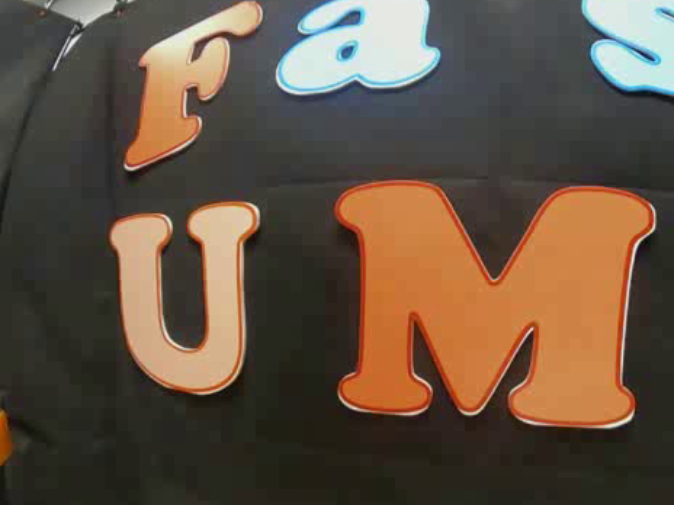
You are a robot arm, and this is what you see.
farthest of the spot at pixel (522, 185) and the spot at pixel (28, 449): The spot at pixel (28, 449).
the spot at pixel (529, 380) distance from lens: 44.4 cm.
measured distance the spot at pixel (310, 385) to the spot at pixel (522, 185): 36.8 cm.
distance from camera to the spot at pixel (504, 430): 45.9 cm.
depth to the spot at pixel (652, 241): 40.5 cm.
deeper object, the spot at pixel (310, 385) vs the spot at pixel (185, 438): The spot at pixel (185, 438).
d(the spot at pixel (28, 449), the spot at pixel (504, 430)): 77.6 cm.
